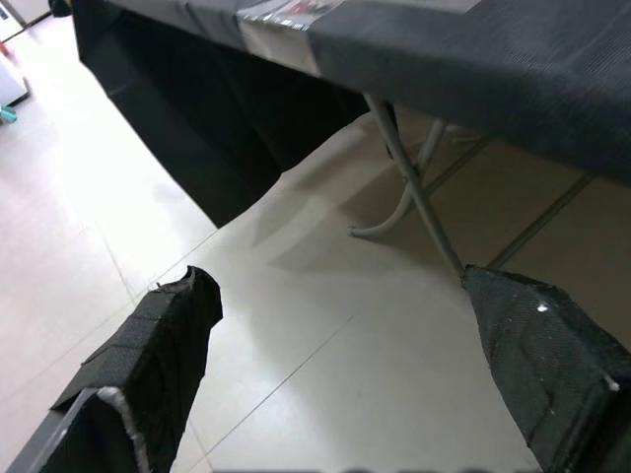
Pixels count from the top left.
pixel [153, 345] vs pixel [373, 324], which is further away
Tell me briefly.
Pixel [373, 324].
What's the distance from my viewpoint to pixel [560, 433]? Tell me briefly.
7 centimeters from the camera.
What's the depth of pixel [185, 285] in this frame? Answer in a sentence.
The camera is 8 centimeters from pixel [185, 285].
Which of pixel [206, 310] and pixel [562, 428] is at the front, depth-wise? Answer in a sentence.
Pixel [562, 428] is nearer the lens.
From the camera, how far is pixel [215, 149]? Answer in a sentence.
I'd say 83 centimeters.
